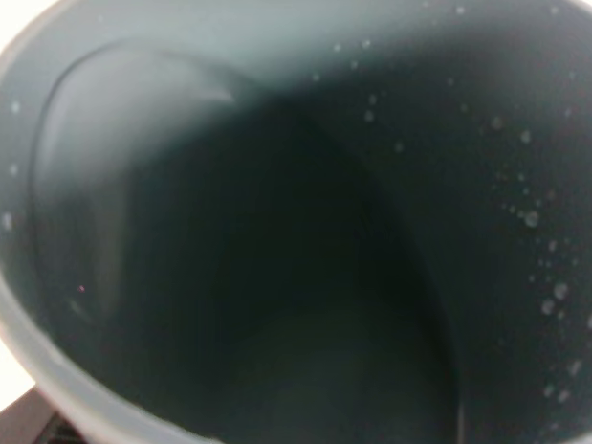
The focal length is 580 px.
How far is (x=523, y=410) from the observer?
0.102m

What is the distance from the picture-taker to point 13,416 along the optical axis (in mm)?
82

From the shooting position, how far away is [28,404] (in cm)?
8.4

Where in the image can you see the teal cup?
(274, 234)

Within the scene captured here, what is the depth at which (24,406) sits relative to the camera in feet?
0.275
